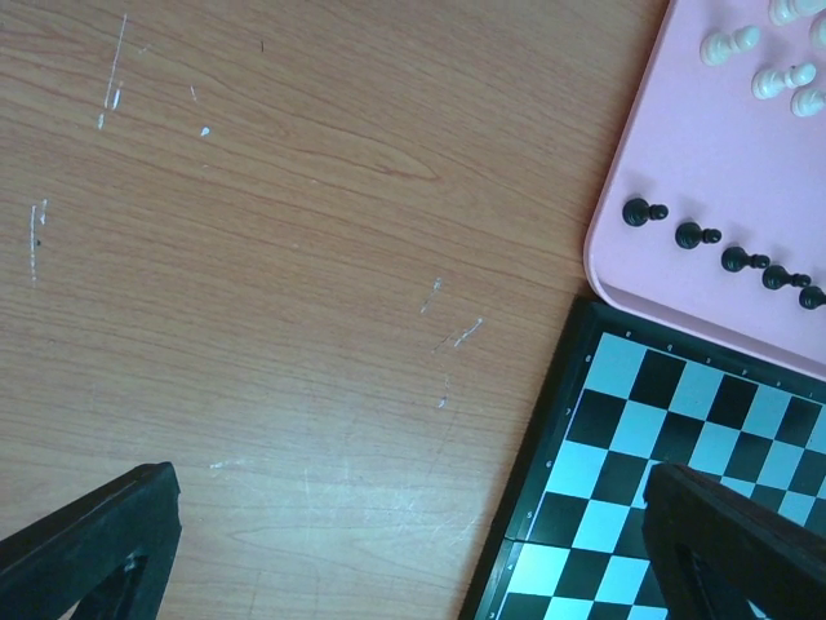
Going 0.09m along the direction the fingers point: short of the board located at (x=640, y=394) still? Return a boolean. True
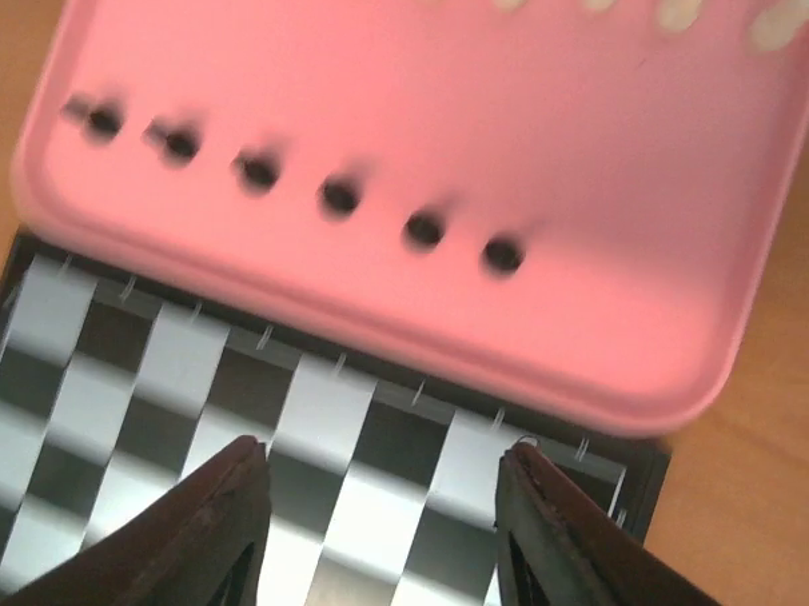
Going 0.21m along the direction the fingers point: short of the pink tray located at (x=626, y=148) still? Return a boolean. False
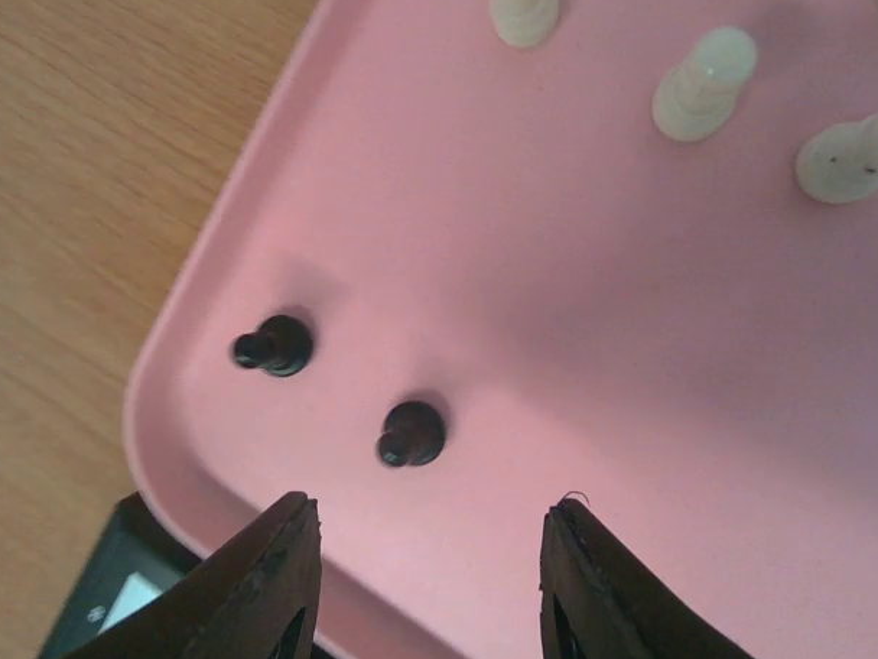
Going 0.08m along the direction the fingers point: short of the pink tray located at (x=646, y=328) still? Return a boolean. False
